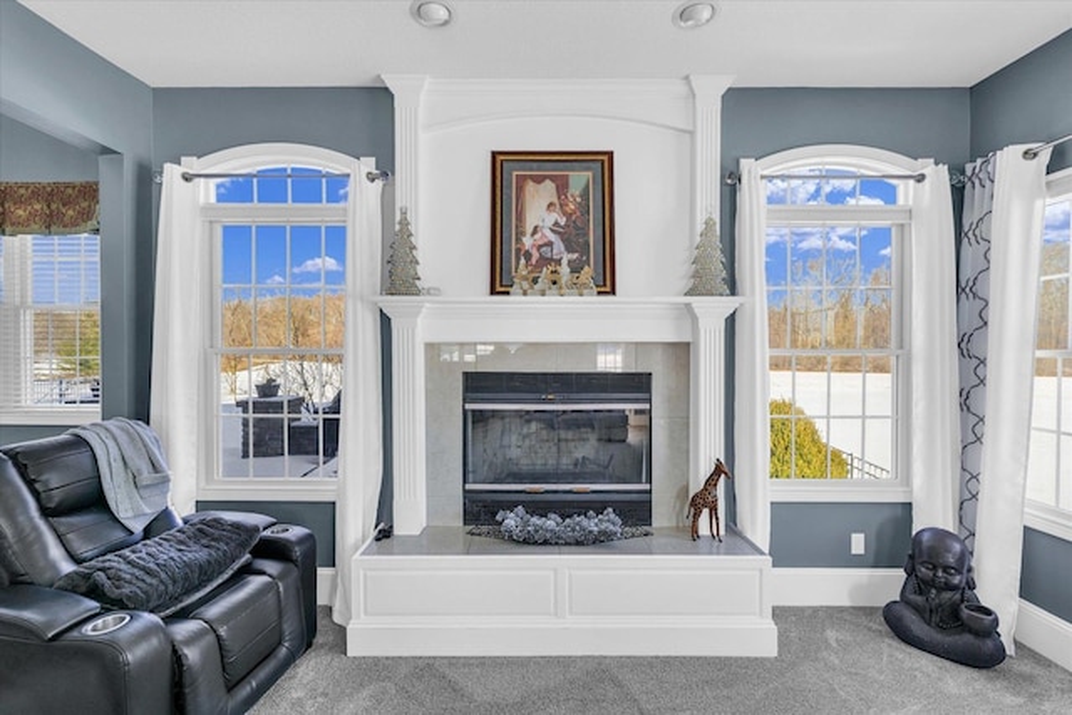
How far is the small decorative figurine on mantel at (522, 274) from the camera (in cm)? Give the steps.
Opposite edges: (523, 259), (512, 295)
Physical size ≈ 20.2 cm
Size in the image = √((523 − 512)² + (295 − 259)²) = 38 px
Focal length ≈ 630 px
Distance = focal length × physical size / size in the image = 630 × 20.2 / 38 = 334.9 cm
